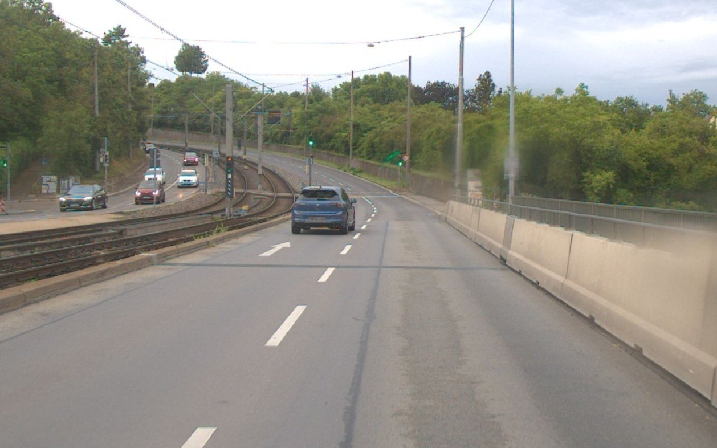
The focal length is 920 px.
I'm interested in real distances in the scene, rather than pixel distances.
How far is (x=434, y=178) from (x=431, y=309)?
63.2 m

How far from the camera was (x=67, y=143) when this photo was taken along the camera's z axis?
251 ft

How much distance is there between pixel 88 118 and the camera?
7799 cm

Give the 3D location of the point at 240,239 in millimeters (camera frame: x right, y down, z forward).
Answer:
(-3090, 386, 24684)

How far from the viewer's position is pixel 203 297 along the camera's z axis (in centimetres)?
1251

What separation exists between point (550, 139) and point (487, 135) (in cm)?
1986

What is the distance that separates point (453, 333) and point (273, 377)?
2.65 m

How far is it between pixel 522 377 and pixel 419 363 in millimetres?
1050

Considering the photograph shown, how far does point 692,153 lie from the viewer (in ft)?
161

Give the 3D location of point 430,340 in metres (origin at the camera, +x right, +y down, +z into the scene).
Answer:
(0.70, 1.09, 9.04)

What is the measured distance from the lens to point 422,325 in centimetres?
1008

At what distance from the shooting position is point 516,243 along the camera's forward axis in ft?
59.2

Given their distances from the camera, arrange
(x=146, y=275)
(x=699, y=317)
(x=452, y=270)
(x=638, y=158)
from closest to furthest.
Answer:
(x=699, y=317) → (x=146, y=275) → (x=452, y=270) → (x=638, y=158)

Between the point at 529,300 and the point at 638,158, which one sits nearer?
the point at 529,300

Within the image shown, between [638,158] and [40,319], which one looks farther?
[638,158]

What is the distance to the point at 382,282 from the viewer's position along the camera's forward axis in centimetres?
1467

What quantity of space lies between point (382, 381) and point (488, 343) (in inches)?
79.9

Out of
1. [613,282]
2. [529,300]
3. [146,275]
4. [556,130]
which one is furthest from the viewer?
[556,130]

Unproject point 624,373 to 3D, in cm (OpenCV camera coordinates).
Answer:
(220, 117, 750)

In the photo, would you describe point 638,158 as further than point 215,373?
Yes

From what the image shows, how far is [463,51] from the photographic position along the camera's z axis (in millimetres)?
59813

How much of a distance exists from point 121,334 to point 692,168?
1820 inches

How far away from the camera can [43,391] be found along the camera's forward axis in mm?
6960
